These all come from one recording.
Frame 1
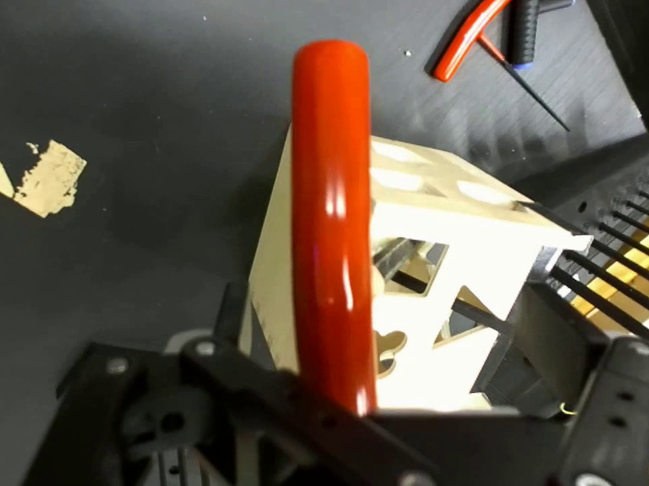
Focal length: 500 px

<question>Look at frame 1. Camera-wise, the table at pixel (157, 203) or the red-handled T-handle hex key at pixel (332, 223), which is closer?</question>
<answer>the red-handled T-handle hex key</answer>
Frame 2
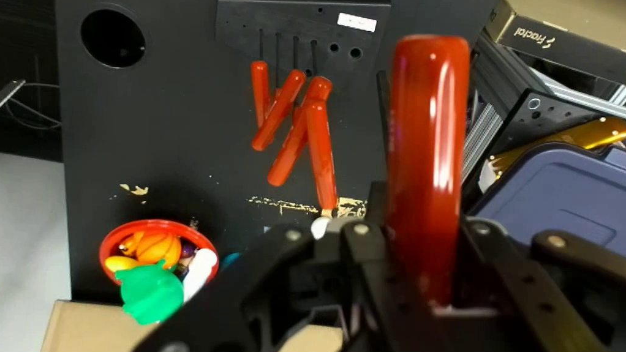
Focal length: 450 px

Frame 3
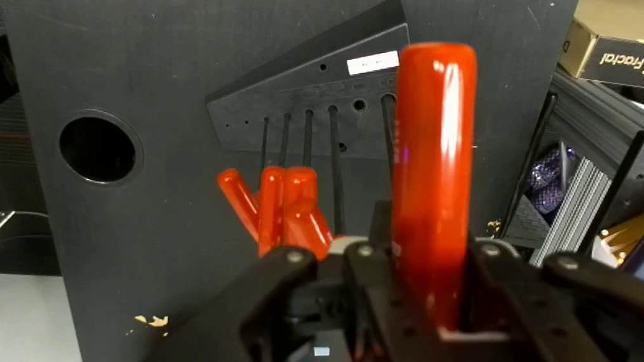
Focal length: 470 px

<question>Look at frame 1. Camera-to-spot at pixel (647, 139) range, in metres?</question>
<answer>0.453 meters</answer>
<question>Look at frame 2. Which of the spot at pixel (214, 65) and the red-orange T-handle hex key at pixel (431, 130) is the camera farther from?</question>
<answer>the spot at pixel (214, 65)</answer>
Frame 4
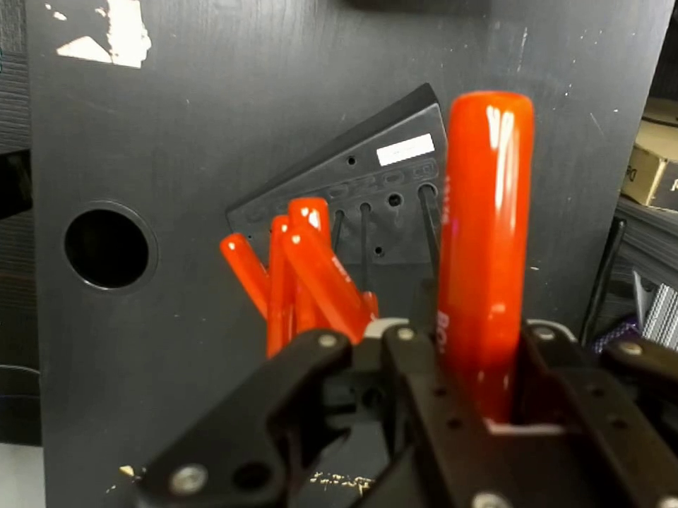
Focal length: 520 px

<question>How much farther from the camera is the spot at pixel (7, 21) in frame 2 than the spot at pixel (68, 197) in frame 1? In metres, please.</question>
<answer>0.938 meters</answer>
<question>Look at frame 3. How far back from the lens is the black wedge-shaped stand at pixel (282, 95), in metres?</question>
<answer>0.412 meters</answer>
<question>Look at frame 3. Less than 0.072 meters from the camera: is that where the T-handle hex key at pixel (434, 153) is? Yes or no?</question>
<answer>no</answer>
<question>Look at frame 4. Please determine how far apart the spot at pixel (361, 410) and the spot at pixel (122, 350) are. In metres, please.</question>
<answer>0.428 meters</answer>
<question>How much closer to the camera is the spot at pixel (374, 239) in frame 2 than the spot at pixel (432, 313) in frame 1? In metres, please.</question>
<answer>0.168 meters</answer>
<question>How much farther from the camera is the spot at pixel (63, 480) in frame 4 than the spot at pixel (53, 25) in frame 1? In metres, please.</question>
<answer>0.271 meters</answer>
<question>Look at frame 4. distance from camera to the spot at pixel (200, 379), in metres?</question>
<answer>0.498 meters</answer>
